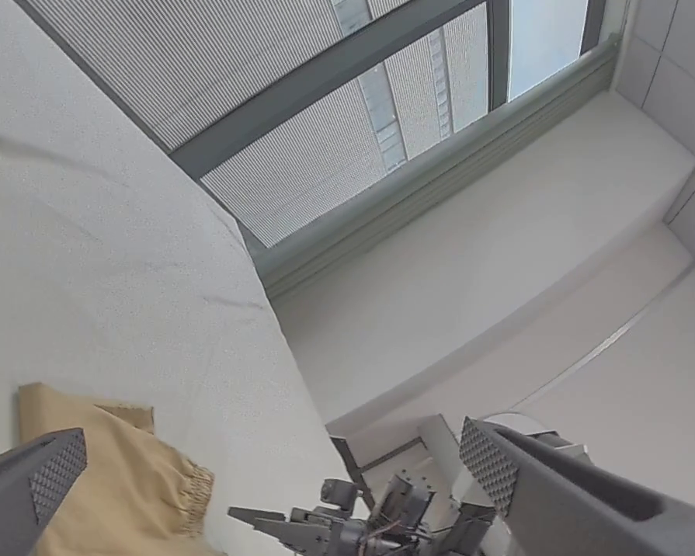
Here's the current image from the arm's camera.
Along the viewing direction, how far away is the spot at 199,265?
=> Approximately 1025 millimeters.
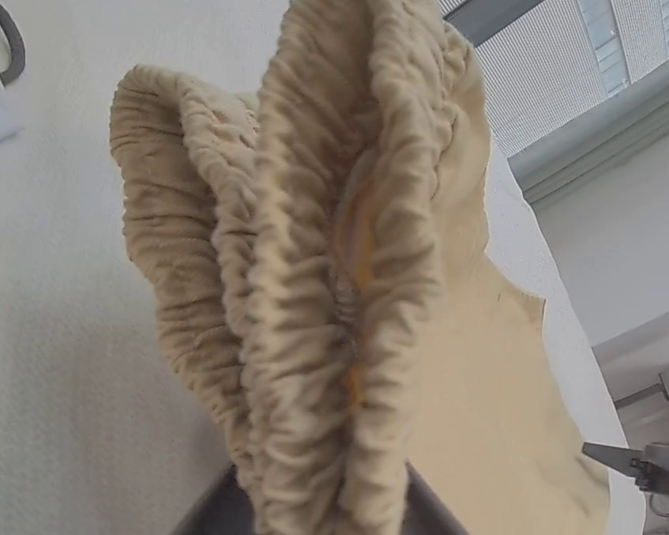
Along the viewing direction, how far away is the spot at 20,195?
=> Approximately 91 millimeters.
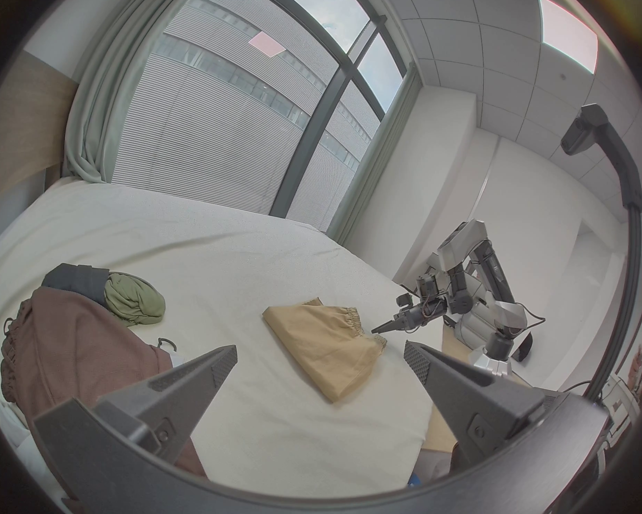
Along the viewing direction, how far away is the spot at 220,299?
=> Approximately 381 millimeters.
